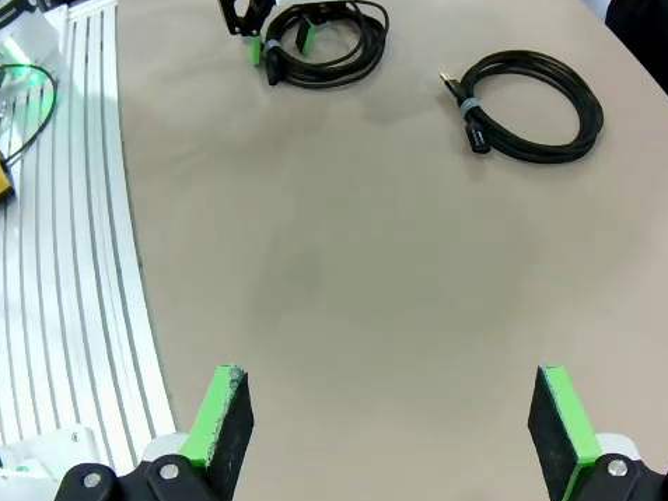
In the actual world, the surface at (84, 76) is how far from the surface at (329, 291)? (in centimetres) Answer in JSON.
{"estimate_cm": 64.4}

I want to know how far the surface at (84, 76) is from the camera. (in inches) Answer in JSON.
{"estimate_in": 29.9}

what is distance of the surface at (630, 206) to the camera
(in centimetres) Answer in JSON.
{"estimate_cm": 42.5}

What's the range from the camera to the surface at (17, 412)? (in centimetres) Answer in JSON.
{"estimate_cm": 50.9}

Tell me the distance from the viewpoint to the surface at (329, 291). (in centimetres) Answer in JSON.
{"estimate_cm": 40.5}

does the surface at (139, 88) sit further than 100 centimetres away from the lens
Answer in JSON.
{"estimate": false}

